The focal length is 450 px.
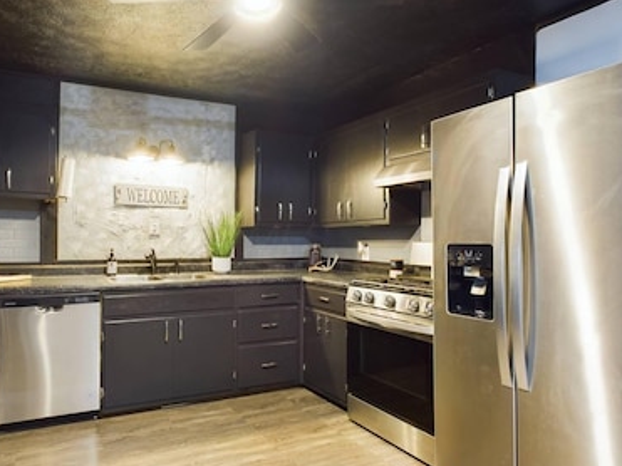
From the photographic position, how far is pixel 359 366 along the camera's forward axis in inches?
125

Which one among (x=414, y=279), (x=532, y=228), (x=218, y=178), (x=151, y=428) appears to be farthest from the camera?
(x=218, y=178)

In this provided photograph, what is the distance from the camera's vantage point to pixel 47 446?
2423mm

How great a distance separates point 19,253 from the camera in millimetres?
3198

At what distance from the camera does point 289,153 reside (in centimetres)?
426

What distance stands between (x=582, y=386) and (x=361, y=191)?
2.30 meters

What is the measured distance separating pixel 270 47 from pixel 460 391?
2.31m

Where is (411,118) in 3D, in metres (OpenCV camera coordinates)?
(0.68, -0.82, 3.44)

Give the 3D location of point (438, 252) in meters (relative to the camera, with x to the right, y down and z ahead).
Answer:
(0.60, 0.10, 2.41)

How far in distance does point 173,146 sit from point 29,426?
2421 mm

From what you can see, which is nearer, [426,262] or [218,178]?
[426,262]

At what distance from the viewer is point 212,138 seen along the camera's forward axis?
161 inches

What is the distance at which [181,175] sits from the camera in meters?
3.93

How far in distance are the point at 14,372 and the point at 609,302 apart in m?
3.04

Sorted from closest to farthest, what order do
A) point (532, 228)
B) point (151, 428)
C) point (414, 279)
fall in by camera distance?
point (532, 228) → point (151, 428) → point (414, 279)

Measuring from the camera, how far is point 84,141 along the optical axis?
3.41 metres

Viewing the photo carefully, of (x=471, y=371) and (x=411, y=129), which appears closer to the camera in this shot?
(x=471, y=371)

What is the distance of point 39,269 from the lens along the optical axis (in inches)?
126

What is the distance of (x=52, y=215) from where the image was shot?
3.27 meters

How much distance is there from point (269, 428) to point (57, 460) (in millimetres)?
1311

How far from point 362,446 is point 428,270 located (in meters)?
1.38

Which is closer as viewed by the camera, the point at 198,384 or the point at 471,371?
the point at 471,371

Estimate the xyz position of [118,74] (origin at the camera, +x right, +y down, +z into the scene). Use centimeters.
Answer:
(-150, -123, 327)
